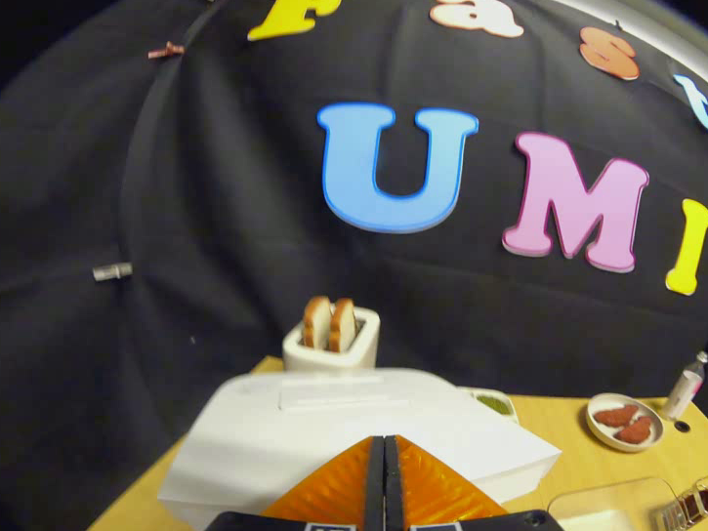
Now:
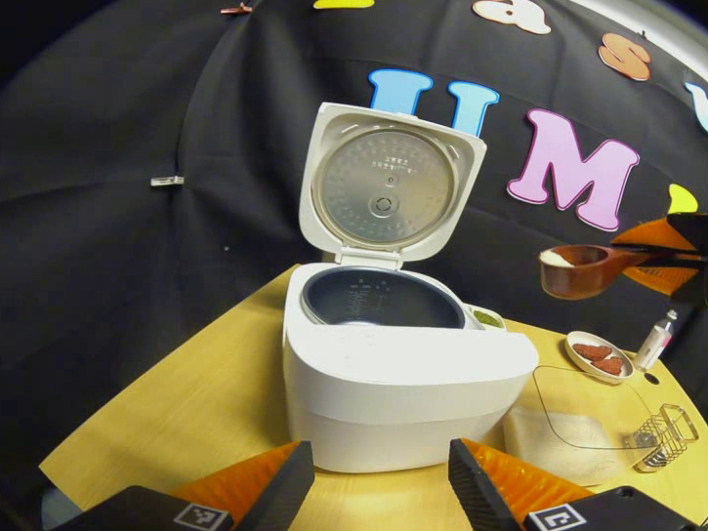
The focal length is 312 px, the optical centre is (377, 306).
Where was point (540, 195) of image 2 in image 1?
[543, 244]
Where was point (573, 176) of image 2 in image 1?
[578, 212]
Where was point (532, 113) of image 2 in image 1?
[521, 139]
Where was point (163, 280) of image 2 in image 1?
[132, 377]
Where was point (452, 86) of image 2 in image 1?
[420, 117]
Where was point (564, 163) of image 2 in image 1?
[566, 198]
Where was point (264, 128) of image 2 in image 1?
[207, 198]
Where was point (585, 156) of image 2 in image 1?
[589, 185]
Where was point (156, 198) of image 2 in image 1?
[105, 293]
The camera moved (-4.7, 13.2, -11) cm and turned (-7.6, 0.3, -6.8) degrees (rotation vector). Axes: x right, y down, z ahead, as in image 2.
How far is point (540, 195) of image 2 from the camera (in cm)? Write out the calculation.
Match in image 1: (543, 244)
Lens distortion: too large to triangulate
Depth by eye: about 65.1 cm
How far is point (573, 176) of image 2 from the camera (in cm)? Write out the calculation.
Match in image 1: (578, 212)
Lens distortion: too large to triangulate
Depth by eye: about 60.6 cm
